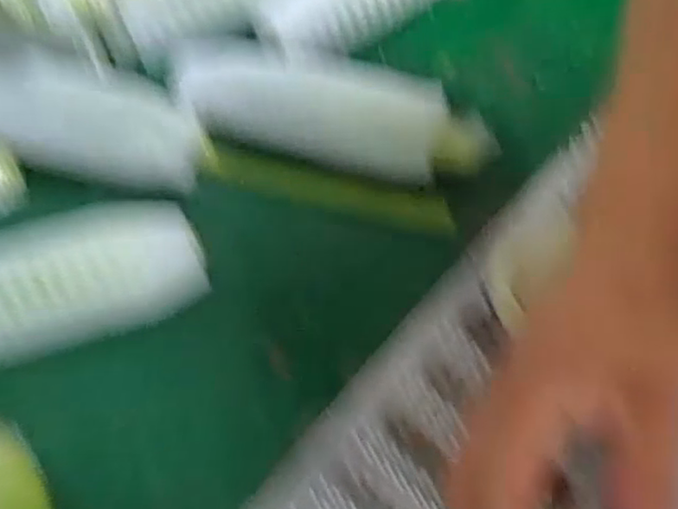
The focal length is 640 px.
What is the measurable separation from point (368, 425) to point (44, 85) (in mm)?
341

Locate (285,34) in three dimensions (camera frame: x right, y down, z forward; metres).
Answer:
(-0.042, -0.175, 0.513)

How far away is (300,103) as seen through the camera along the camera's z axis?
504 millimetres

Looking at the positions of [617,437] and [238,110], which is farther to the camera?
[238,110]

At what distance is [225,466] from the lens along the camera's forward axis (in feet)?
1.455

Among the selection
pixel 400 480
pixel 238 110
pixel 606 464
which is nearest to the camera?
pixel 606 464

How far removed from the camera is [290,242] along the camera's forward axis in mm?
509

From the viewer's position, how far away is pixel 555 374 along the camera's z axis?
0.751 feet

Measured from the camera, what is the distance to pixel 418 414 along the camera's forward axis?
456 millimetres

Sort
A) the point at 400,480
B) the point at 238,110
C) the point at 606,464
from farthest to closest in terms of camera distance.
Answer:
the point at 238,110 → the point at 400,480 → the point at 606,464

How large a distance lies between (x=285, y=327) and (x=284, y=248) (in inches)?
2.50

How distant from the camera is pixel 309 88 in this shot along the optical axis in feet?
1.641

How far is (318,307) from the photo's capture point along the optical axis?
49.1 centimetres

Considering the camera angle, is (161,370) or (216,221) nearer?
(161,370)

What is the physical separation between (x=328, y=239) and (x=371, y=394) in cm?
12.5

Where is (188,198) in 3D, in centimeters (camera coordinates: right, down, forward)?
(-11.9, -4.4, 50.9)

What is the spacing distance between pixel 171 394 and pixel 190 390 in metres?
0.013

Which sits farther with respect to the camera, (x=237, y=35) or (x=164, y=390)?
(x=237, y=35)

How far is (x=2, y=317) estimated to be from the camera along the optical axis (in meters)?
0.430

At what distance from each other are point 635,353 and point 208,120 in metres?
0.375

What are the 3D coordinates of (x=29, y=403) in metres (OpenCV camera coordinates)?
(-0.210, 0.101, 0.438)

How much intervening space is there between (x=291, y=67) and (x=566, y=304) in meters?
0.337

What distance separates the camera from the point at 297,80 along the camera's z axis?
0.501 metres
